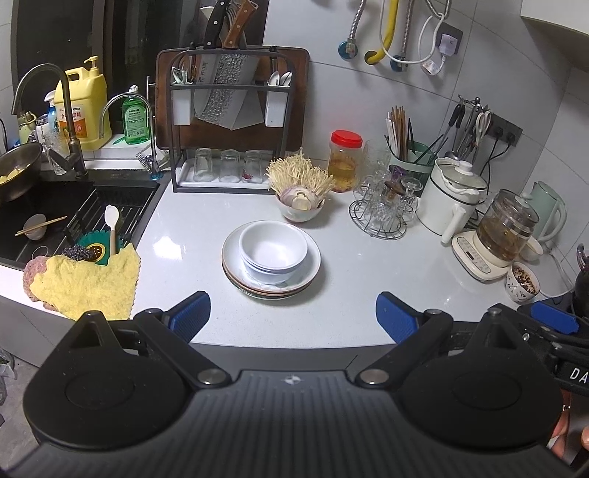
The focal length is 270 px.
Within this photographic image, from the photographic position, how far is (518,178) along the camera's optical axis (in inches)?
36.64

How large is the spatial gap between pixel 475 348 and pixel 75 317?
55.2 cm

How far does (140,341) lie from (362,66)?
2.667ft

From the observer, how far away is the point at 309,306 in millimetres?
494

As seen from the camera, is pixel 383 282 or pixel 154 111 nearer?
pixel 383 282

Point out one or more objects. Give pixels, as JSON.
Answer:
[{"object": "glass holder", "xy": [385, 211]}, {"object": "sink", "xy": [55, 217]}]

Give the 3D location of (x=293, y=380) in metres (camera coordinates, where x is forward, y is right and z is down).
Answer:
(0.059, 0.000, 0.036)

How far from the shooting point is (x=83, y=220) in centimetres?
62.3

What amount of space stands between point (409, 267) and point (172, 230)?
1.843 ft

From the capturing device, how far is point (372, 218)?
66.8cm

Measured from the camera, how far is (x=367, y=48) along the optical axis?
2.057ft

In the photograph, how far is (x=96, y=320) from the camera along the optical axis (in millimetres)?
77

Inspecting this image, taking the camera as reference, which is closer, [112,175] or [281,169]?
[281,169]

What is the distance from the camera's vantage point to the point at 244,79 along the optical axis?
0.54 m

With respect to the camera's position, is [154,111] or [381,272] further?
[154,111]

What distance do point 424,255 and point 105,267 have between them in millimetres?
750

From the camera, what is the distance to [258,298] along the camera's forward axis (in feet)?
1.61

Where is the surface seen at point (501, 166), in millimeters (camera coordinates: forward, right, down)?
(889, 872, -271)
